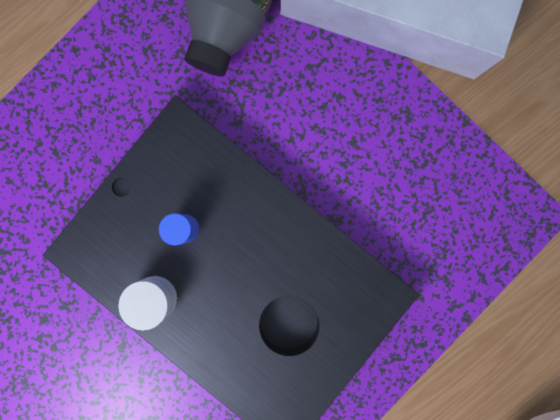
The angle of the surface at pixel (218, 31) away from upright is 55°.
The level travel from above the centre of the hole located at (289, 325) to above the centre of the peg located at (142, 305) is 9.5 cm.
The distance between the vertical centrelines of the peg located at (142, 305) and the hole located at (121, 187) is 8.0 cm.
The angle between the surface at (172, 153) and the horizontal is 0°.
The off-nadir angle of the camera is 1°.
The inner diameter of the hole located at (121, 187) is 1.3 cm.
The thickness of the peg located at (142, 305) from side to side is 3.1 cm.
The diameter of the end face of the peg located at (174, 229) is 2.0 cm.
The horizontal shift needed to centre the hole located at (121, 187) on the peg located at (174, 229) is 5.3 cm.
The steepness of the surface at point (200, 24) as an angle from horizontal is 41°.
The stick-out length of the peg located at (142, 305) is 3.5 cm.
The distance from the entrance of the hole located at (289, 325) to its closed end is 2.3 cm.
